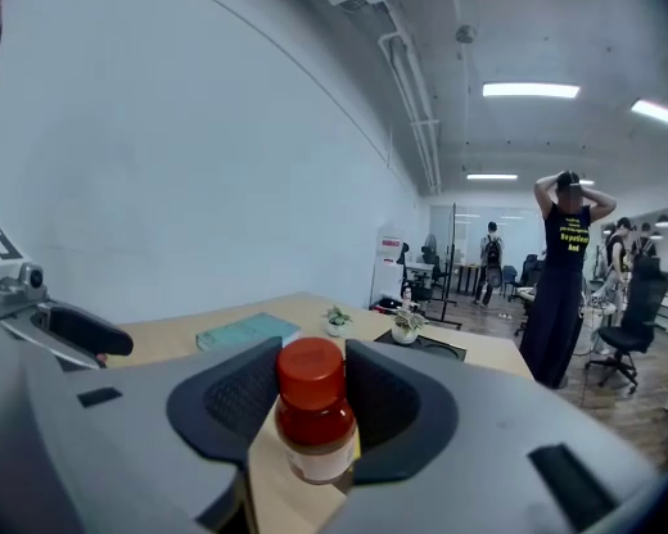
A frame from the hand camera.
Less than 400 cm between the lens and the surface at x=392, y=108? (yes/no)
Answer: yes
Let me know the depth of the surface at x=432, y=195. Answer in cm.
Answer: It's about 496.8 cm away.
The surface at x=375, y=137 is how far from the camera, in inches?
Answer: Estimated at 80.1 in.
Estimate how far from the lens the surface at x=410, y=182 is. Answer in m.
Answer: The depth is 3.841 m.
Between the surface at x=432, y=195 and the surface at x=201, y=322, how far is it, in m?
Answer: About 5.871 m.
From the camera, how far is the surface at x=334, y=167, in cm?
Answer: About 133.7 cm.
